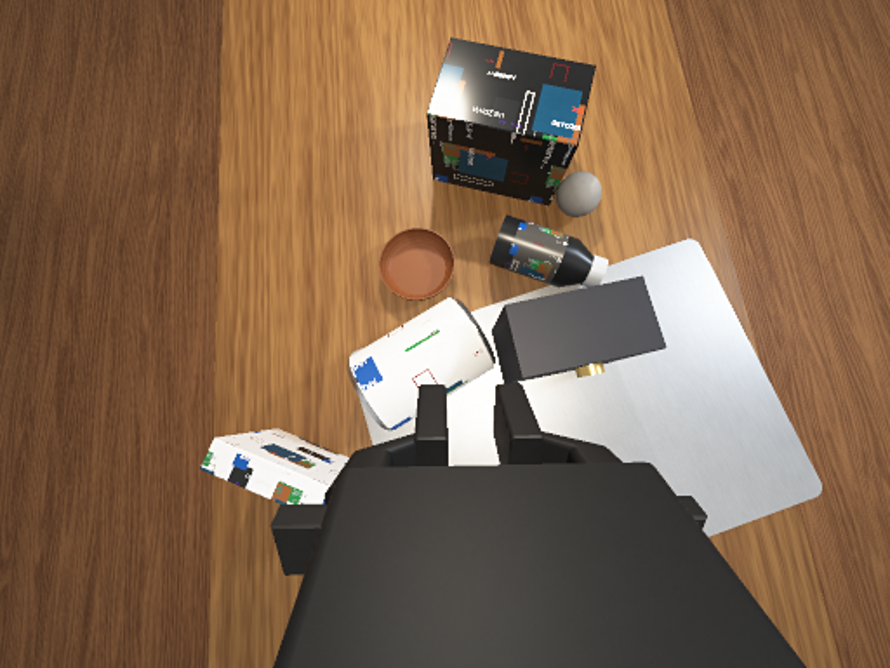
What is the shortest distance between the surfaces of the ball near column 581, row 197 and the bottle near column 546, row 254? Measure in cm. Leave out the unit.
2.9

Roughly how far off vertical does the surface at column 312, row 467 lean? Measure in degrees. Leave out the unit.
0

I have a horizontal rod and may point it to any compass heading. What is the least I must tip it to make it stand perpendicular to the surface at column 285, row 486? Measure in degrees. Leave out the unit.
90

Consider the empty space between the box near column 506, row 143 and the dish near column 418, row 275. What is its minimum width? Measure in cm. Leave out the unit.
6.5

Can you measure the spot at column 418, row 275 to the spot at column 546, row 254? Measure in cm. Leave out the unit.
12.8

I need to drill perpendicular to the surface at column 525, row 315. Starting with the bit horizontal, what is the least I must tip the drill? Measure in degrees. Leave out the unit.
90

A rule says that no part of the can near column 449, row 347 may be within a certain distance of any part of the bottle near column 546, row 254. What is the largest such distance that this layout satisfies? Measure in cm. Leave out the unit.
5.4

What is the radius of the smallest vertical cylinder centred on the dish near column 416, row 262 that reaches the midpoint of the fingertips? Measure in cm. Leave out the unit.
14.3

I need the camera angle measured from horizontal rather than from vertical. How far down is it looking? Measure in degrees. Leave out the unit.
79

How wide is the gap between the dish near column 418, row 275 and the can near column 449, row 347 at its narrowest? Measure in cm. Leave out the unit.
1.8

